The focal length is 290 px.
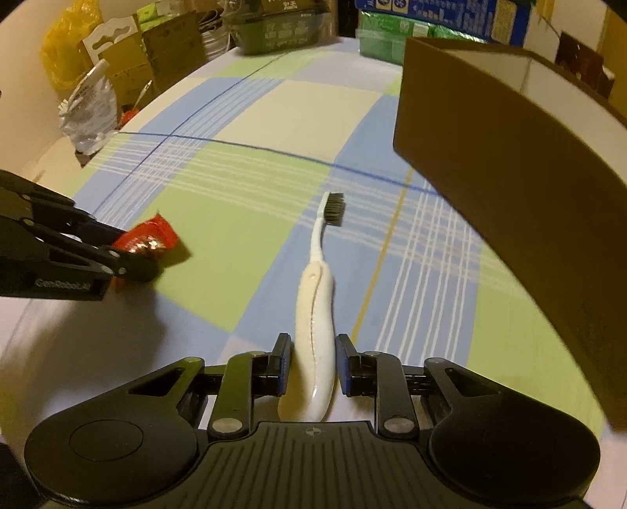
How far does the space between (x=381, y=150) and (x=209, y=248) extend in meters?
0.19

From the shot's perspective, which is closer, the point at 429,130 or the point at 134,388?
the point at 134,388

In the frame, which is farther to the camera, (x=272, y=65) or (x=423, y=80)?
(x=272, y=65)

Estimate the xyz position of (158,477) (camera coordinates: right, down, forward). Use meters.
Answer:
(-0.027, 0.037, 0.038)

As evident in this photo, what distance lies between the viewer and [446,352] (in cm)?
16.8

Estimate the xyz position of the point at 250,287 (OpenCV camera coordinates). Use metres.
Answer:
(-0.042, 0.011, 0.199)

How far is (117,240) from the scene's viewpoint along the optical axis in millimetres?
187

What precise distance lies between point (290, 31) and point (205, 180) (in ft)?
1.31

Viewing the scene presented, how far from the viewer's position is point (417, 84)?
7.43 inches

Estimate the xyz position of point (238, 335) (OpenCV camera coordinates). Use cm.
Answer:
(-4.7, 4.1, 18.2)

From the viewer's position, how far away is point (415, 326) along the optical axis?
0.18 metres

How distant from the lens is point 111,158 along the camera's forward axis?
0.31 metres

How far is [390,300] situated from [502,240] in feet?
0.34

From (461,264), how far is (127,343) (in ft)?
0.84

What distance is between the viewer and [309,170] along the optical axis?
0.26 metres

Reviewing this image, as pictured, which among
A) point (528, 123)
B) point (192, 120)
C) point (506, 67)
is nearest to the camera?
point (528, 123)

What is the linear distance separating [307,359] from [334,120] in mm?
269

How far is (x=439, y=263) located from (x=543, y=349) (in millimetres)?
107

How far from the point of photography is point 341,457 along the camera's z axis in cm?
4.9

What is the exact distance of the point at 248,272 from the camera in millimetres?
206

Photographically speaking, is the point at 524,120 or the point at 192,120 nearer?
the point at 524,120

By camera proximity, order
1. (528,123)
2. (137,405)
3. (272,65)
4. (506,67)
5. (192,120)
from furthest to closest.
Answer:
(272,65) → (192,120) → (506,67) → (528,123) → (137,405)

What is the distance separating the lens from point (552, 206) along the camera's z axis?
0.442ft
